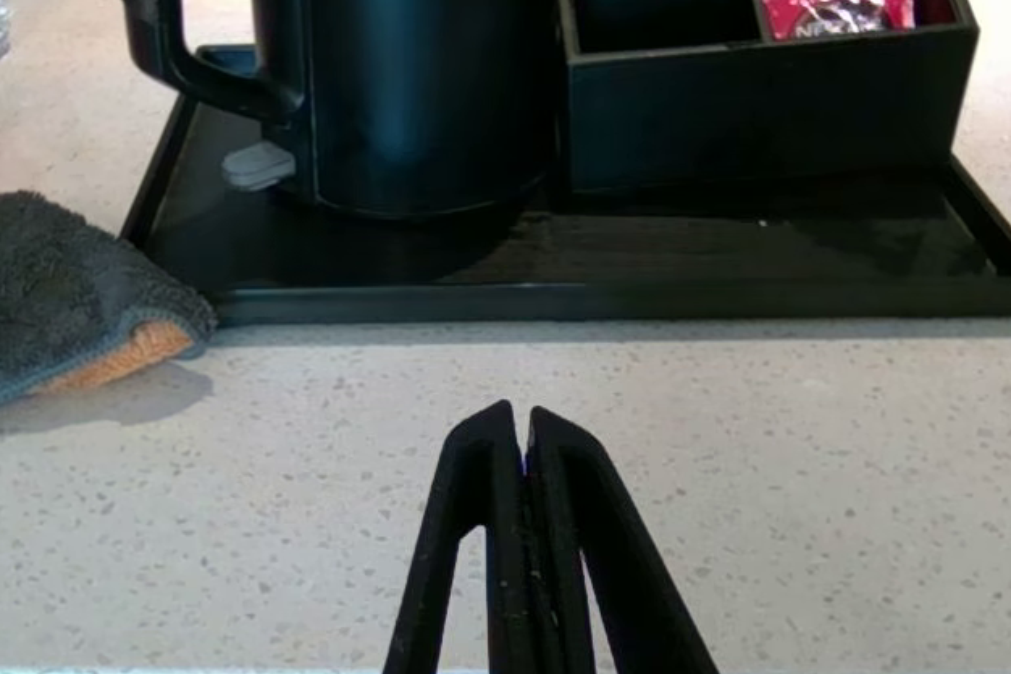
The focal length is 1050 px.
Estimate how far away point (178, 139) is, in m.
0.516
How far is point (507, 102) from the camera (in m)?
0.444
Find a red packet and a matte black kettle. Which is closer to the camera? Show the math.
Red packet: at (813, 10), depth: about 47.8 cm
Matte black kettle: at (398, 91), depth: about 42.6 cm
Compare the depths: 42.6 < 47.8
Closer: matte black kettle
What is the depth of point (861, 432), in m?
0.363
